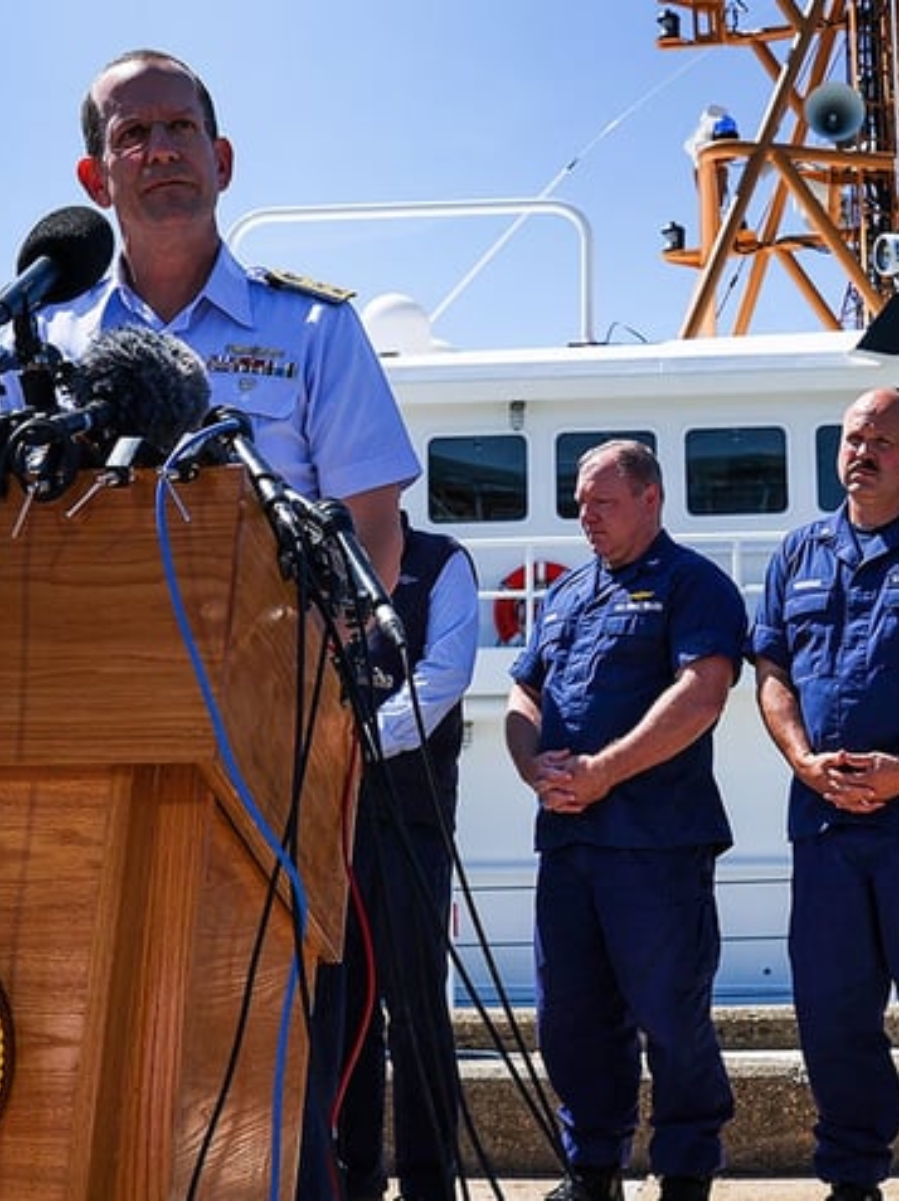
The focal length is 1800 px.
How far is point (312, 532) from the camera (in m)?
1.412
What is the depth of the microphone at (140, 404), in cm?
154.7
